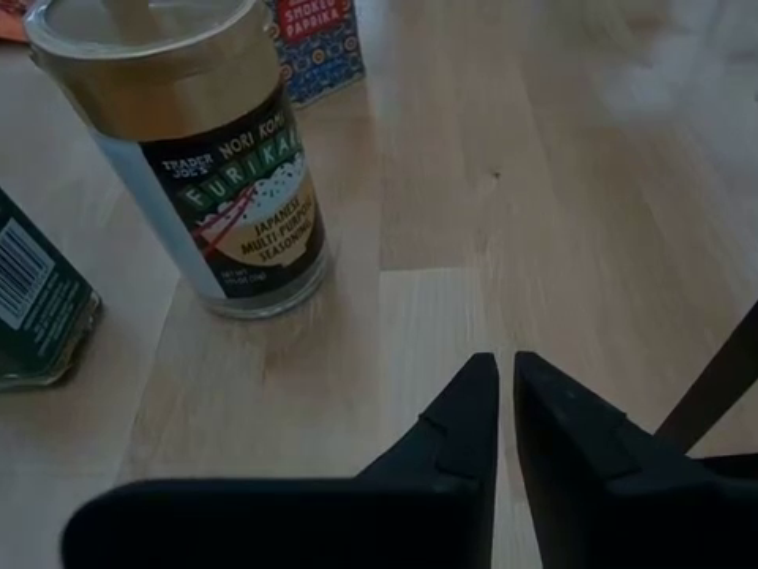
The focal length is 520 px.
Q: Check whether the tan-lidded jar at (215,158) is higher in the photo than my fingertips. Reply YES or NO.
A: YES
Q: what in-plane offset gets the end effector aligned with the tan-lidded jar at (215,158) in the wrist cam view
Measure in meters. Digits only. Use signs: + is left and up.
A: [+0.08, +0.04]
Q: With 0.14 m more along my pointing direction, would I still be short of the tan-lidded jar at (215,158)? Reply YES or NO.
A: NO
